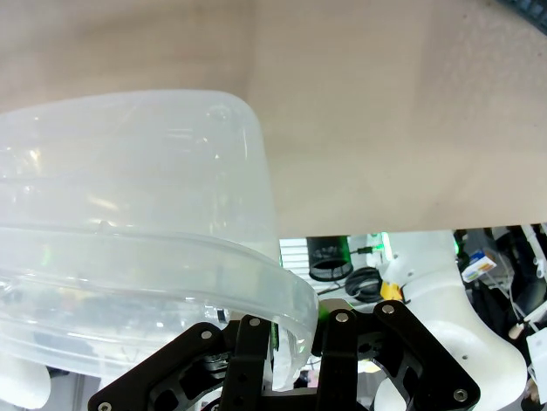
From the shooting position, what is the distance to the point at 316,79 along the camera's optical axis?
222 mm

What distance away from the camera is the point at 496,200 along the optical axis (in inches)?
13.13

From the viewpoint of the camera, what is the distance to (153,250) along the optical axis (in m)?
0.083

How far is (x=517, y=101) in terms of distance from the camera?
223 millimetres

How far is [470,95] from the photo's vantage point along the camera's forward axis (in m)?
0.225

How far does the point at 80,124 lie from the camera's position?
214 millimetres

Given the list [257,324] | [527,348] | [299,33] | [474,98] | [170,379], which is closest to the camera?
[170,379]

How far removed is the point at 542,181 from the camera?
1.007 ft

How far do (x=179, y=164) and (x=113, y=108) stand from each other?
6.9cm

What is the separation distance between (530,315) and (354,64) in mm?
1672

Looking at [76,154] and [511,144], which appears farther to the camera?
[511,144]

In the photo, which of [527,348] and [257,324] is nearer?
[257,324]

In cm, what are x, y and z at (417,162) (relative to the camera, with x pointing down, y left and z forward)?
(-4.2, -14.1, 28.7)

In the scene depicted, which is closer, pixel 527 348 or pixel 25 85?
pixel 25 85

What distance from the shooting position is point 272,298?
94 mm

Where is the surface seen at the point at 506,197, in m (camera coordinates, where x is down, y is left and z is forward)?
(-0.012, -0.299, 0.330)

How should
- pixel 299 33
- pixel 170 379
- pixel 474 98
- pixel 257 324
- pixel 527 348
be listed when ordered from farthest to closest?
pixel 527 348
pixel 474 98
pixel 299 33
pixel 257 324
pixel 170 379

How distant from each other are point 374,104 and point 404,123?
3.6cm

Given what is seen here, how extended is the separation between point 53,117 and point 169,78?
106 mm

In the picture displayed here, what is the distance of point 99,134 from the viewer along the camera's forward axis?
0.218m

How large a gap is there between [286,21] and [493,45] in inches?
6.57

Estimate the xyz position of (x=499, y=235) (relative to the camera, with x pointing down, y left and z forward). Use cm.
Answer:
(21.7, -172.7, 198.5)
